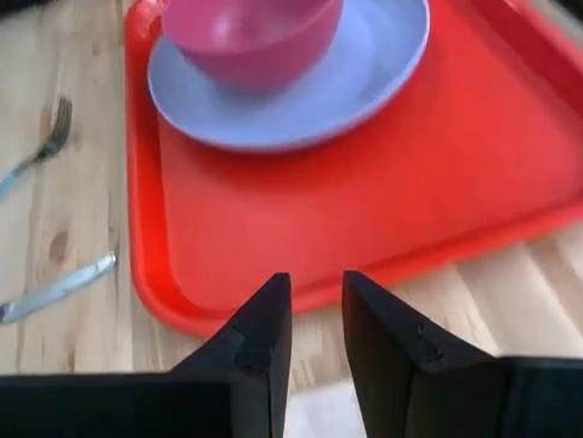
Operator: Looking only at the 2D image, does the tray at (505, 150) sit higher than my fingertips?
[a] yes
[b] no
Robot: [a] yes
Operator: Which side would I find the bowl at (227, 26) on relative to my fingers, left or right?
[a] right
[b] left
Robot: [b] left
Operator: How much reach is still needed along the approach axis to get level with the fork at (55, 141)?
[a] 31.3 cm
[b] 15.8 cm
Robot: [a] 31.3 cm
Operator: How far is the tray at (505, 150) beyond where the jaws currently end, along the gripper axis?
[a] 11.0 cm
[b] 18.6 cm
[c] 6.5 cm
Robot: [b] 18.6 cm
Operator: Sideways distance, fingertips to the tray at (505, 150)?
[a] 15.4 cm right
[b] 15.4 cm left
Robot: [a] 15.4 cm right
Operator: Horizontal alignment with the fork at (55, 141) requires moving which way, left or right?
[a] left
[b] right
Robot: [a] left
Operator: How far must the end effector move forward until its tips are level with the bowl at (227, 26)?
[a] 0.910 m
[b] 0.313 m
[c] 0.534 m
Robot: [b] 0.313 m
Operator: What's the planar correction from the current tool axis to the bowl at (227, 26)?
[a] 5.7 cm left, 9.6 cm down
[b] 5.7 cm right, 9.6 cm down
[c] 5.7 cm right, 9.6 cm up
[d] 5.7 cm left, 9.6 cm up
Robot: [d] 5.7 cm left, 9.6 cm up
